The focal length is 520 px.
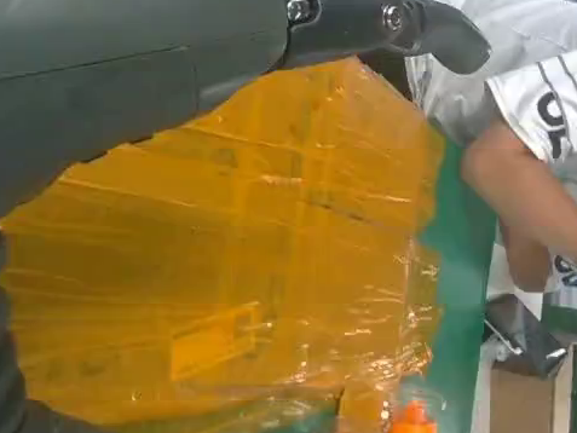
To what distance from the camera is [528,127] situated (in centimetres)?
59.7

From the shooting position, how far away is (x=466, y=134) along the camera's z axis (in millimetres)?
722

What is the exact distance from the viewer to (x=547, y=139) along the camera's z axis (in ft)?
1.958

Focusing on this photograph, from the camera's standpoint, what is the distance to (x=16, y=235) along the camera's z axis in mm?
259

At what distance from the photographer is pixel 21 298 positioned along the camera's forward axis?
26.5cm
